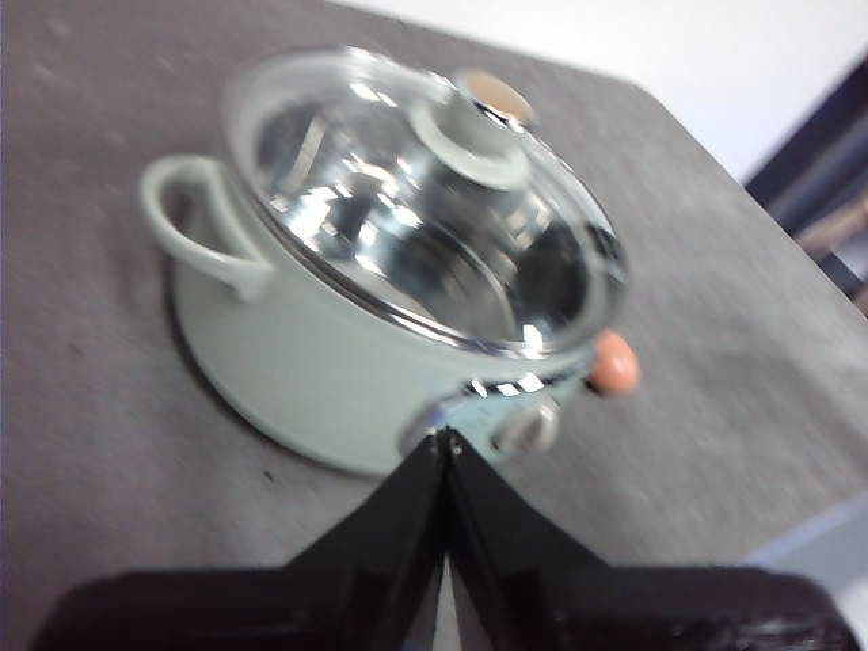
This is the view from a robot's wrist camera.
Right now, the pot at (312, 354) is 15 centimetres from the gripper tips.
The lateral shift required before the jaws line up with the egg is 14 centimetres right.
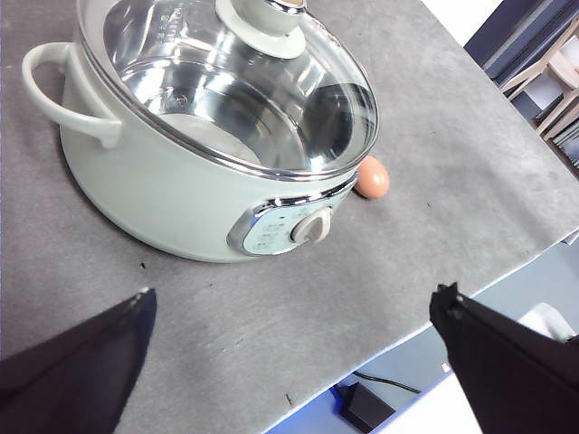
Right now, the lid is 32 centimetres from the gripper tips.
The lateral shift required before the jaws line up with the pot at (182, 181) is 7 centimetres left.
